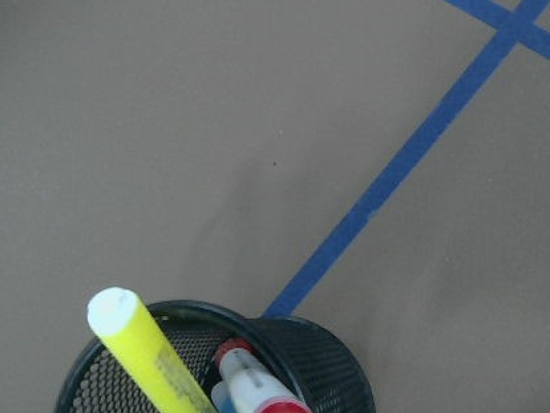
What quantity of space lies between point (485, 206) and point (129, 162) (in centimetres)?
17.9

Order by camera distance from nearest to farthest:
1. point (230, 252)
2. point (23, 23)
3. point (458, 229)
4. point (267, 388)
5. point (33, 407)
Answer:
point (267, 388)
point (458, 229)
point (230, 252)
point (33, 407)
point (23, 23)

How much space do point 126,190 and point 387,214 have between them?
137 millimetres

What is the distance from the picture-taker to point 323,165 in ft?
0.942

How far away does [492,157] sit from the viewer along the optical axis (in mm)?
262

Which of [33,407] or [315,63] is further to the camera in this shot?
[33,407]

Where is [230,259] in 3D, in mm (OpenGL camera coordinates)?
(-21, -25, -295)

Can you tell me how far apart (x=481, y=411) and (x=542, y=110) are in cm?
12.4

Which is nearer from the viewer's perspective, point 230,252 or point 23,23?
point 230,252

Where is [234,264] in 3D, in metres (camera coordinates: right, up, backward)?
(-0.019, -0.028, -0.294)

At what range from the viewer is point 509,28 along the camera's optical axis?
0.269 m

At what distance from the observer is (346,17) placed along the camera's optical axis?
296 millimetres

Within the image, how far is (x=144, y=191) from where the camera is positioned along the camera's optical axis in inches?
12.54

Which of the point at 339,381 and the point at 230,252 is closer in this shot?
the point at 339,381

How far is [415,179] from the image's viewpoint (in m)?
0.272

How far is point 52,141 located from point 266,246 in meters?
0.146

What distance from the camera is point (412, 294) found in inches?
10.39

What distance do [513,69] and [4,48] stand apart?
29.5cm

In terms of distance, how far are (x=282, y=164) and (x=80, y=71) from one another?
0.461 feet

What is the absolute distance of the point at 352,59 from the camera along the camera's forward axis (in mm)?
291

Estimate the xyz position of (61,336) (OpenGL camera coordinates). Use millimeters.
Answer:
(-111, -68, -320)

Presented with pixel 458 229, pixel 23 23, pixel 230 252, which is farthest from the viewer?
pixel 23 23

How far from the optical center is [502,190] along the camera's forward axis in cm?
25.8
